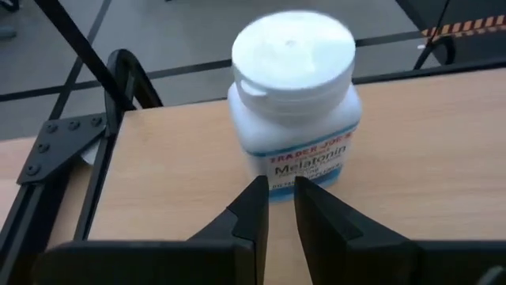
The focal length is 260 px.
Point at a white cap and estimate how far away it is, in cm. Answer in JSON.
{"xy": [294, 47], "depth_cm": 7.9}
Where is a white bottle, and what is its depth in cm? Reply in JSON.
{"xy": [294, 101], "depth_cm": 7.6}
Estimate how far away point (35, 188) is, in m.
0.190
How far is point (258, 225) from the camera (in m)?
0.068
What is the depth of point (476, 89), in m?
0.163
